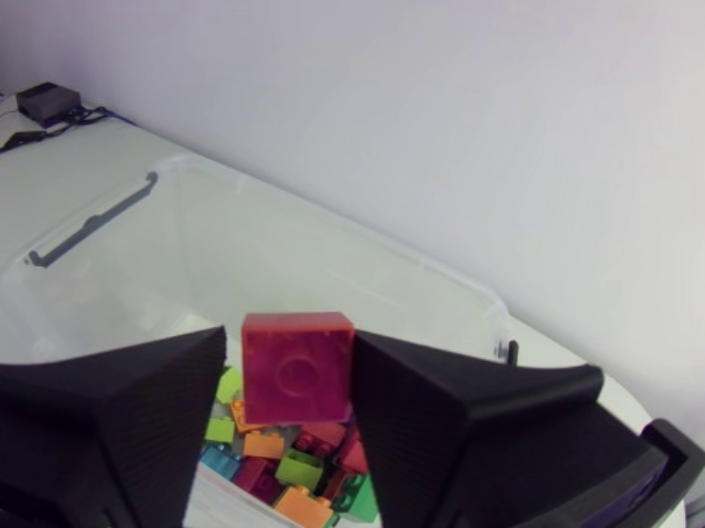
From the camera, how far is point (x=200, y=279)? Reply in plain English. -> Estimated at 306 mm.
Say which is nearer to the lens: point (x=204, y=384) or point (x=398, y=297). Reply in plain English. -> Point (x=204, y=384) sits closer.
Farther one, point (x=163, y=241) or the red duplo brick located at (x=297, y=361)? Reply in plain English. -> The more distant is point (x=163, y=241).
In the actual world, point (x=163, y=241) is how far from the red duplo brick located at (x=297, y=361)? Reply in plain English. -> They're about 213 mm apart.
What's the spatial distance between point (x=382, y=442) and point (x=204, y=384)? Reply in plain English. -> Straight line: 53 mm.
How much distance separates the camera from point (x=242, y=114)? Reply in plain English. -> 494 mm, roughly.
